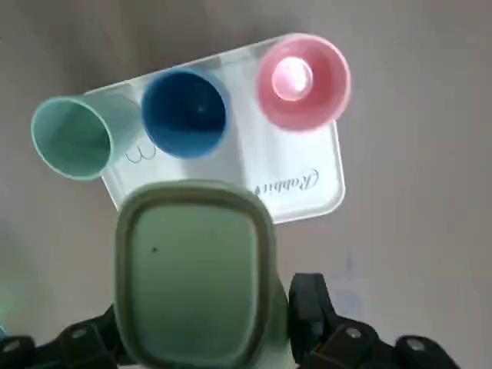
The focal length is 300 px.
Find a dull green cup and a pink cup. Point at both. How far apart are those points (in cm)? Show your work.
Dull green cup: at (72, 137), depth ≈ 31.9 cm
Pink cup: at (303, 80), depth ≈ 33.5 cm
Offset in the image plane ≈ 26.1 cm
Depth offset = 33.5 − 31.9 = 1.6 cm
Total distance = √(offset in the image plane² + depth offset²) = √(26.1² + 1.6²) = 26.1 cm
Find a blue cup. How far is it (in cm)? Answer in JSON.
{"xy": [184, 113], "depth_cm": 34.3}
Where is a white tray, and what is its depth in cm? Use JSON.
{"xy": [304, 188], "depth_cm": 39.0}
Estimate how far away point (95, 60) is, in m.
0.345
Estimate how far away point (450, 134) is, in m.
0.352
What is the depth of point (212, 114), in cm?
35.4
